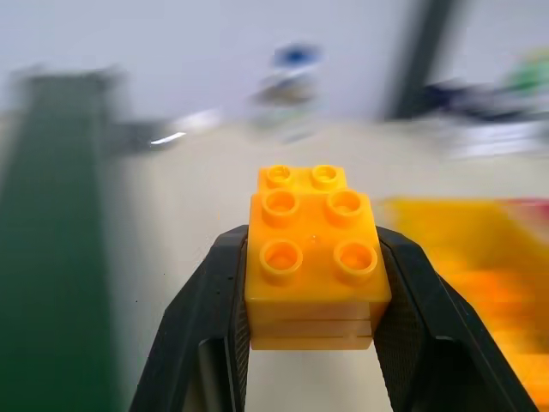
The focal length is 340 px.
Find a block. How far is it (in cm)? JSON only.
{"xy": [322, 178], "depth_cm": 10.2}
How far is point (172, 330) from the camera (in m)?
0.060
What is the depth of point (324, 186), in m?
0.096
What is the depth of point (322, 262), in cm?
7.5
